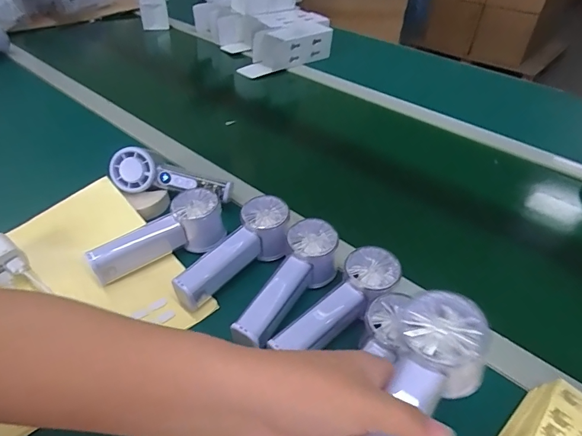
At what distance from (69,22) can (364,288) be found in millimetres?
1287

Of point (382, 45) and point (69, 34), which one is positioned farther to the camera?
point (69, 34)

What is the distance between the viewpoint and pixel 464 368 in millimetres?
260

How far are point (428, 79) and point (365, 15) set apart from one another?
3.660ft

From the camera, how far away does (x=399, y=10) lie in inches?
74.32

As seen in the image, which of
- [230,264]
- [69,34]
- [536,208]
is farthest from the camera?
[69,34]

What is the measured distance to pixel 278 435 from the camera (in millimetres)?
216

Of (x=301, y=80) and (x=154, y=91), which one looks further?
(x=154, y=91)

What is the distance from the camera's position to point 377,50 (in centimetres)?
101.8

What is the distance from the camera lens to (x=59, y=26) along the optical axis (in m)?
1.150

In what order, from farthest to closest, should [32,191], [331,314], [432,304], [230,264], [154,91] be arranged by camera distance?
[154,91] → [32,191] → [230,264] → [331,314] → [432,304]

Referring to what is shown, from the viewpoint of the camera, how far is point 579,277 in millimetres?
653

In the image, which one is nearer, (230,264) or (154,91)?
(230,264)

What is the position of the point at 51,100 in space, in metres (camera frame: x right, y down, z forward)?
(-0.466, -0.229, 0.776)

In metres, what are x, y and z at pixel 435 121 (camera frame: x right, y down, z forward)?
(0.289, -0.193, 0.795)

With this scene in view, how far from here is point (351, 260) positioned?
40.7 cm

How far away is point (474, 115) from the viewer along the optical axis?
3.279 ft

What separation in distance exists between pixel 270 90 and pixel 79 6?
0.694m

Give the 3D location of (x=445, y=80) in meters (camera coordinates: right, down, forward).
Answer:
(0.374, -0.333, 0.963)

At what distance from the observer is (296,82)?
3.303 feet

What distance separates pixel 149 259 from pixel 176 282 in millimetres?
73

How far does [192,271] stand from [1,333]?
0.182 m

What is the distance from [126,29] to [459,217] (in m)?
1.141
